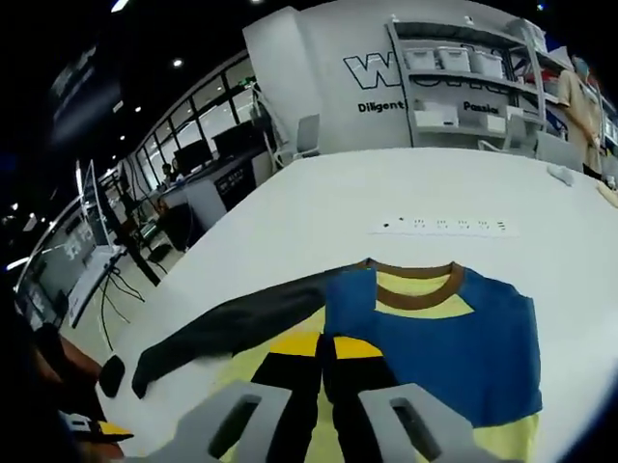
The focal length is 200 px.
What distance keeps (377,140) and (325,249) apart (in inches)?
89.72

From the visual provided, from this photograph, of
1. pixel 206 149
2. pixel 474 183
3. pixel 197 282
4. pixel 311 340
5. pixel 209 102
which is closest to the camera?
pixel 311 340

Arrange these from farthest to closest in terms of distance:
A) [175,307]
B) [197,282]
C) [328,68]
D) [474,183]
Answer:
[328,68] > [474,183] > [197,282] > [175,307]

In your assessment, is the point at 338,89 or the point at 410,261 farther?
the point at 338,89

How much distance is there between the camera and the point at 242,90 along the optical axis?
8.270ft

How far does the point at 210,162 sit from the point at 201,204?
87.2 cm

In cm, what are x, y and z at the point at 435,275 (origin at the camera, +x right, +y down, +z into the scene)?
(14.7, 4.3, 22.9)

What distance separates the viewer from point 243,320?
23.9 cm

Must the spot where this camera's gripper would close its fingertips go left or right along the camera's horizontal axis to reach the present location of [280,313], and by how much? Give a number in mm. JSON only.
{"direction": "left", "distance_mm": 60}

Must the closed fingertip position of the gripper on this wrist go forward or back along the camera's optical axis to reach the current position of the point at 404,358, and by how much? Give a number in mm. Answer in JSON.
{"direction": "forward", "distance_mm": 31}

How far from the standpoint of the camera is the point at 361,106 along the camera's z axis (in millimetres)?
1955

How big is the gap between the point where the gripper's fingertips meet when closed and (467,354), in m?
0.144

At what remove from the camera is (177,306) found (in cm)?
30.2

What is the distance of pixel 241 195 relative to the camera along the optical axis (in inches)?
80.88

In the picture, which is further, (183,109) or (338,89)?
(183,109)

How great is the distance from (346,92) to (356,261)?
2.387 metres

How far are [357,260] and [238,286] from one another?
19.6 cm

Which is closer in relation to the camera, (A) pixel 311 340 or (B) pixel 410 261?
(A) pixel 311 340

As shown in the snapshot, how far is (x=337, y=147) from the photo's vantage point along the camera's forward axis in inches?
90.99

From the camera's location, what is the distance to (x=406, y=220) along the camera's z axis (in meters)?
0.344

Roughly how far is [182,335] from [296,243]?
255mm

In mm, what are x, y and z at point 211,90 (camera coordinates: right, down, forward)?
(-1970, -2771, 2561)

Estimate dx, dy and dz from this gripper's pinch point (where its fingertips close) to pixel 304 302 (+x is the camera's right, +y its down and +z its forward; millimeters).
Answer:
(-30, 21, 120)

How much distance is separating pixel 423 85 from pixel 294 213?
2330mm

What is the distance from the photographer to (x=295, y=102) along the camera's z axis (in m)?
1.890

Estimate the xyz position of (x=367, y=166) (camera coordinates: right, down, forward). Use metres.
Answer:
(0.159, -0.250, 0.633)

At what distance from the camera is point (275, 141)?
85.49 inches
